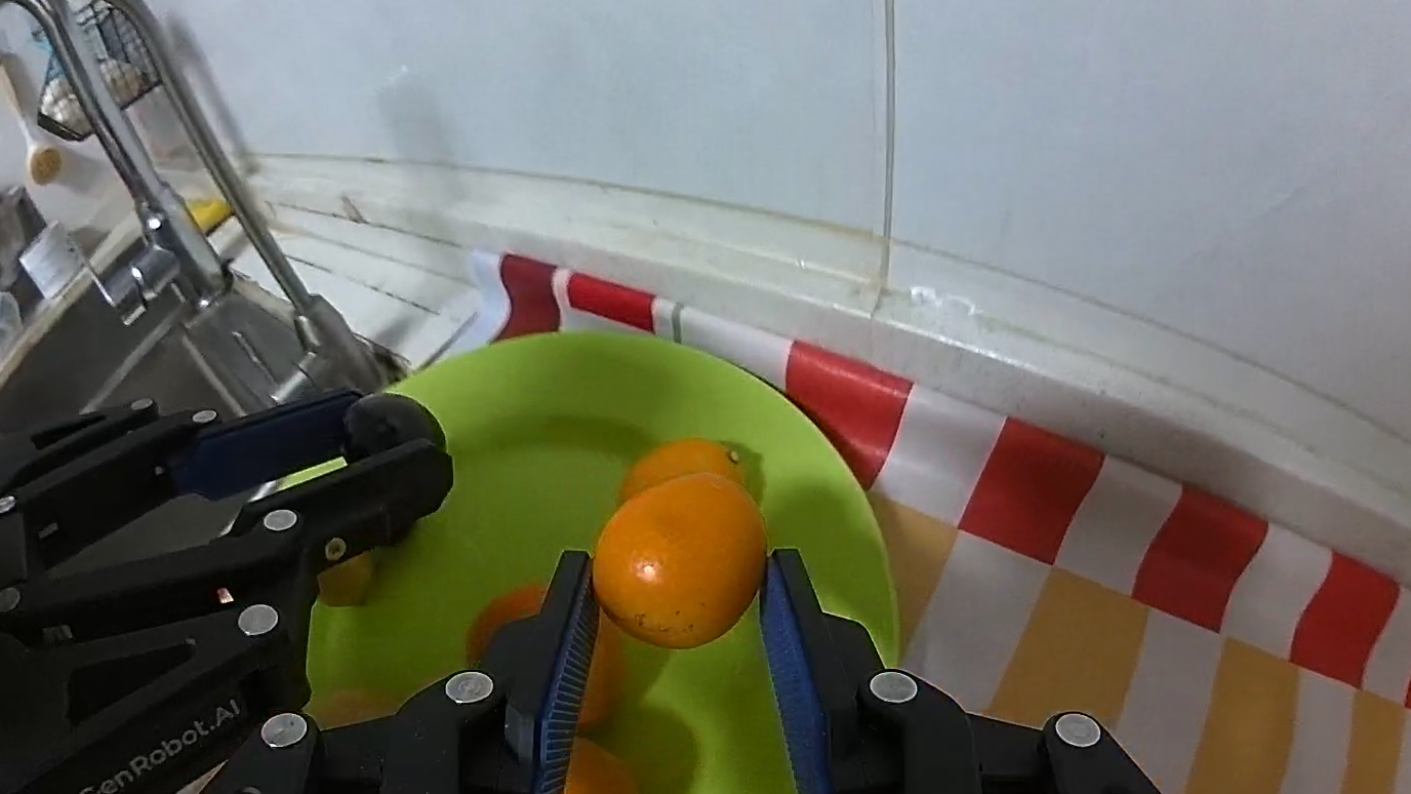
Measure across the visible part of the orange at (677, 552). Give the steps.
Physical size ≈ 3.1 cm
Opposite edges: (655, 484), (708, 644)
Apparent size = sqrt((708 - 655)^2 + (644 - 484)^2) = 169 px
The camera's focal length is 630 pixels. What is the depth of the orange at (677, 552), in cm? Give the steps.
Depth = focal length * physical size / apparent size = 630 * 3.1 / 169 = 11.6 cm
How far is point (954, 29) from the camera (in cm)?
12.0
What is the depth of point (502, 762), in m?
0.069
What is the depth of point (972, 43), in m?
0.120
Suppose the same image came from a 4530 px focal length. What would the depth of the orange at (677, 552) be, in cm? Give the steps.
Depth = focal length * physical size / apparent size = 4530 * 3.1 / 169 = 83.1 cm
